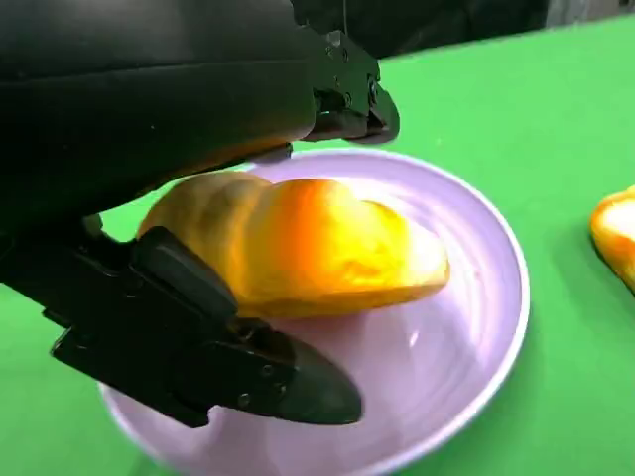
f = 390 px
Is pixel <582, 110> nearer the camera than the plate near <477, 328> is? True or false?
false
Is pixel <387, 426> nearer the camera than pixel <591, 328> is? True or false?
true
Is pixel <476, 185> nearer the camera than pixel <351, 454> is? True or false?
false
Is pixel <505, 225> nearer the camera than pixel <536, 176> is? True or false?
true
How far are the plate near <477, 328> and pixel <536, 176> from each other? Use inches. A rough figure will do. Tell me briefly.
About 6 in apart.
distance pixel <505, 225> and pixel <387, 426>
Use inches. A rough figure will do. Tell me briefly.
About 5 in.
From pixel <591, 328>, how far is pixel <351, 454>? Use inches. A rough figure will do. Answer in a sentence.
That's roughly 5 in.
